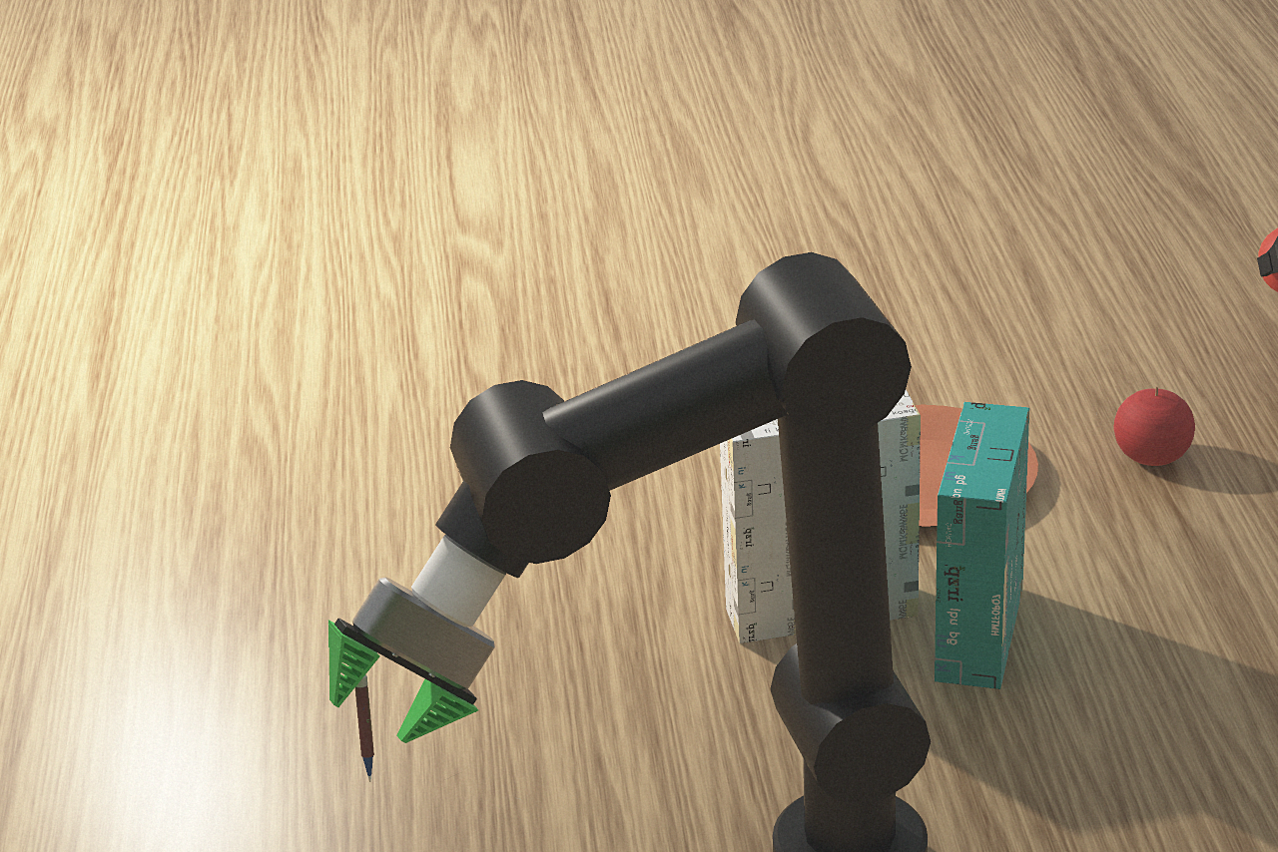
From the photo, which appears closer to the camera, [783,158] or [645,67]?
[783,158]

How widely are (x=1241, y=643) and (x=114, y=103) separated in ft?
5.967

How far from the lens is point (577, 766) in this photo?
7.180 feet

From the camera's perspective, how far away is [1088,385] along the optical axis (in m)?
2.687

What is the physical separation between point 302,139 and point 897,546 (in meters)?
1.306

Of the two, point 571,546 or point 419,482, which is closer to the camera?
point 571,546

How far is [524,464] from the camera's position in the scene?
1.787 m

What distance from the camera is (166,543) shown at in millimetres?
2516

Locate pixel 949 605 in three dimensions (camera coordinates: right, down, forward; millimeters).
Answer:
(272, 157, 2217)

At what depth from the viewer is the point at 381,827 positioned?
213.3 centimetres

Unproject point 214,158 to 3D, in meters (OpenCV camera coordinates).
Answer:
(-0.550, -0.347, 3.275)

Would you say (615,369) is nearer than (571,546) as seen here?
No

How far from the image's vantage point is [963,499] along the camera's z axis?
7.071 feet

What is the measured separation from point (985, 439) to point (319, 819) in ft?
2.185

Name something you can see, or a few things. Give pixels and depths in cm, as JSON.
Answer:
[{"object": "pen", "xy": [364, 724], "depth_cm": 184.9}]

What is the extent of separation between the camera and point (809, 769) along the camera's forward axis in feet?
6.540

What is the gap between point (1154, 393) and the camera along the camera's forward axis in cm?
252.6

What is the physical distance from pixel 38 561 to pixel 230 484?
21.4 centimetres
